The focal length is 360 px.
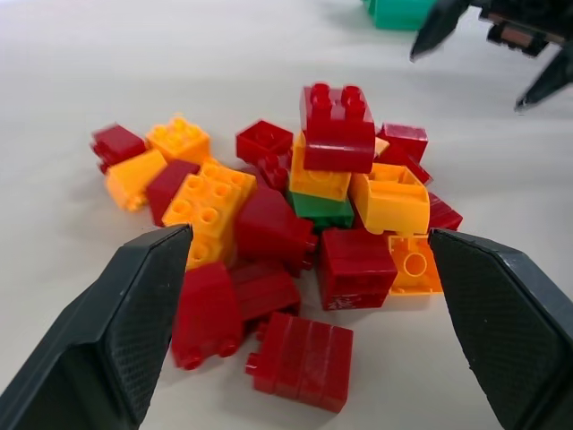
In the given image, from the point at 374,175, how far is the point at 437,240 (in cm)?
9.9

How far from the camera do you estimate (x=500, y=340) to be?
7.0 cm

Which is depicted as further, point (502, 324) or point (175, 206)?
point (175, 206)

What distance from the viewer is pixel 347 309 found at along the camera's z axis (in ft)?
0.605

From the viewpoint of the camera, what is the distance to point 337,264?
6.46 inches

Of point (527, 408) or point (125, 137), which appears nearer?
point (527, 408)

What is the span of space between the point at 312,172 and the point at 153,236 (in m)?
0.109

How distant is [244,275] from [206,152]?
100 mm

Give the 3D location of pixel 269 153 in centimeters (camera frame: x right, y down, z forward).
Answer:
(-1.1, -4.1, 23.2)

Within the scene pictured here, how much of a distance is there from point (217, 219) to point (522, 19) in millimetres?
205

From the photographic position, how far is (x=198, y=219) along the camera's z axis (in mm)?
172

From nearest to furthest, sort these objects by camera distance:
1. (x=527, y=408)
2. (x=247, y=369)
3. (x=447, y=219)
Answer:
(x=527, y=408) < (x=247, y=369) < (x=447, y=219)

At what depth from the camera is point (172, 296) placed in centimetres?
8.5

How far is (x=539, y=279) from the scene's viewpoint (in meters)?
0.068

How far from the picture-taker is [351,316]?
0.599ft

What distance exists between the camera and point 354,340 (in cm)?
17.4

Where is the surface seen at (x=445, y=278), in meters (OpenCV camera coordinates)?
(0.043, 0.017, 0.095)

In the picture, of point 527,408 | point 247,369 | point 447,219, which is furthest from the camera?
point 447,219

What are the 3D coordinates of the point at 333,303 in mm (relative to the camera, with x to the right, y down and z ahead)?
(23, 43, 175)

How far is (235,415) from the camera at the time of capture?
0.143 m

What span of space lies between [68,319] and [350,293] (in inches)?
5.16

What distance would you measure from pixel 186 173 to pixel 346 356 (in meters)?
0.130

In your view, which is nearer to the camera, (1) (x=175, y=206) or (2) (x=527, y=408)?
(2) (x=527, y=408)
